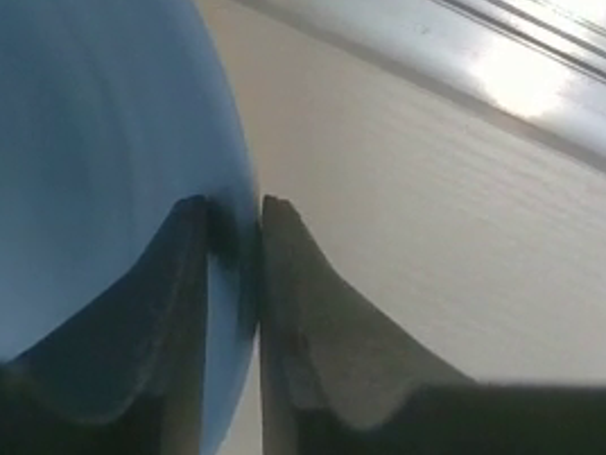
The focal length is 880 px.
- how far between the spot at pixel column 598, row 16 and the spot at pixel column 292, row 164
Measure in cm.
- I get 7.0cm.
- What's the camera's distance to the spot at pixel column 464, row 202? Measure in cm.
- The camera is 19.2cm from the spot at pixel column 464, row 202.
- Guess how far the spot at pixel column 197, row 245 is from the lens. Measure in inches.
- It's roughly 5.0in from the lens.
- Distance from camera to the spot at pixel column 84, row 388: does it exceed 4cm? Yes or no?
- Yes.
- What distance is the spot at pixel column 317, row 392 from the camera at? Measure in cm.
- I'd say 7.6cm.
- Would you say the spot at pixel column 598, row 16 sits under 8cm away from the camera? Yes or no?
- No.
